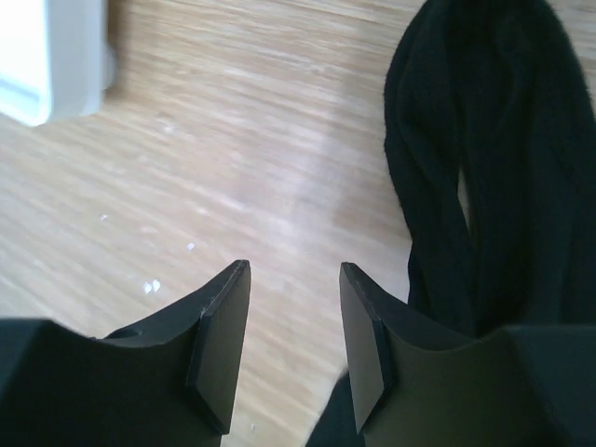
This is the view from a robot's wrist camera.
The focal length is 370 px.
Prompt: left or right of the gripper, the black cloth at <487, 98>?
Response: Right.

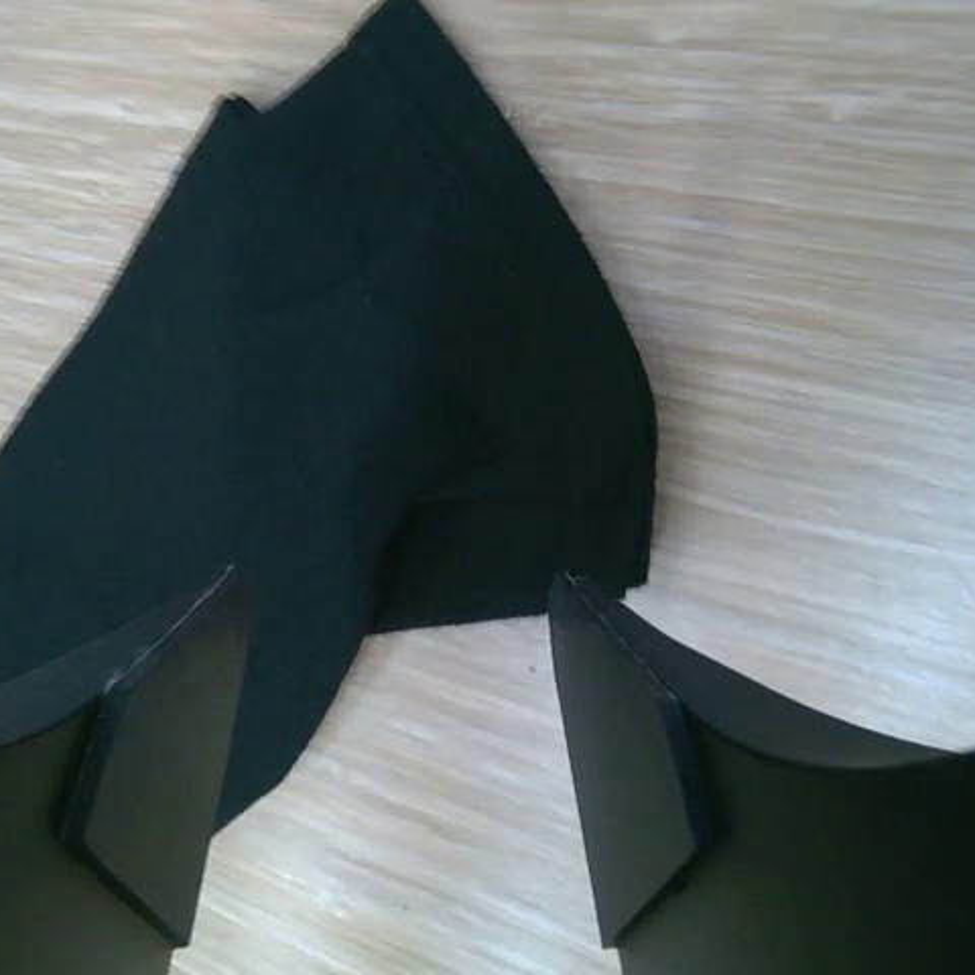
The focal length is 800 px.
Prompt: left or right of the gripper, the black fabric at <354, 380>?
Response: Left.

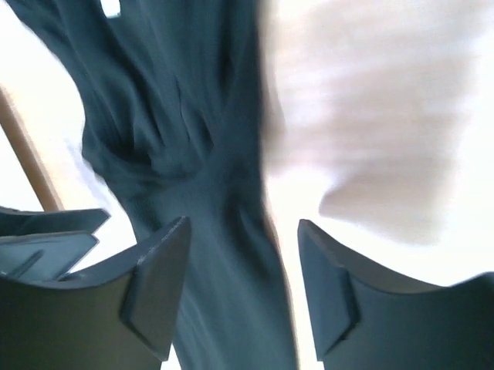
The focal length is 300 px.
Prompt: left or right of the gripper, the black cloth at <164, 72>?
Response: Left.

